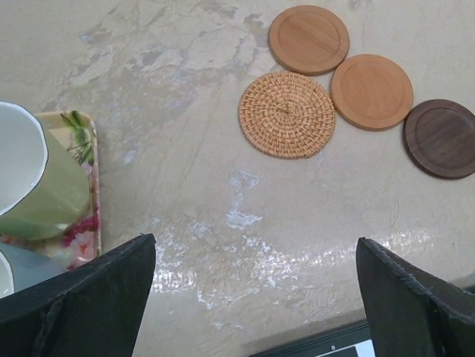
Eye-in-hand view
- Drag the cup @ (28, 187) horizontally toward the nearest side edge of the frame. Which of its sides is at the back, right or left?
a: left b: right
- b: right
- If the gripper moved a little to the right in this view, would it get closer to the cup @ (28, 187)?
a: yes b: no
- b: no
